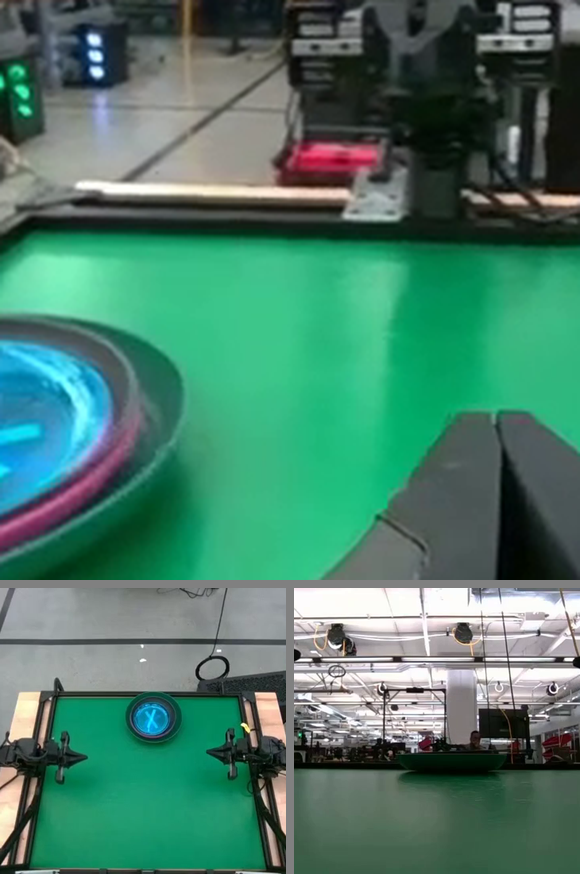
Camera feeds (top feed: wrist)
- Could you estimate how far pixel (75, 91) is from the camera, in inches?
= 216.7
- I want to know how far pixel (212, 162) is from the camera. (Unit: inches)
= 152.1
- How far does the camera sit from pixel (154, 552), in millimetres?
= 377
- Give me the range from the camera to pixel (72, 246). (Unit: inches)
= 31.1
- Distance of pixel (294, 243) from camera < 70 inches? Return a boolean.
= true
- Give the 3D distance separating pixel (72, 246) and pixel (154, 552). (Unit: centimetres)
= 45.8
